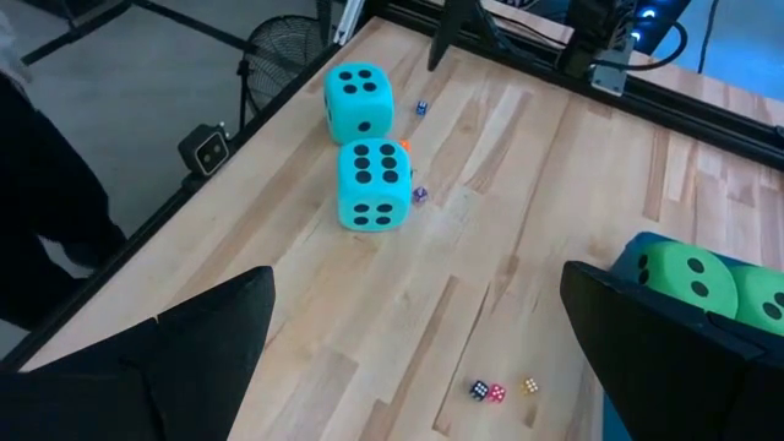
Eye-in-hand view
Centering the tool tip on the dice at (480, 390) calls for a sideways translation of eight centimetres right.
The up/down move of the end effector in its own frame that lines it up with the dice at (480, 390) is twenty-four centimetres down.
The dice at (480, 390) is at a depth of thirty-eight centimetres.
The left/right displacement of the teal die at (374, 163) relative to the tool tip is three centimetres left.
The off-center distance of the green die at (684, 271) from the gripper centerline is twenty-eight centimetres right.
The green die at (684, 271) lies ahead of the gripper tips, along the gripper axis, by twenty-five centimetres.
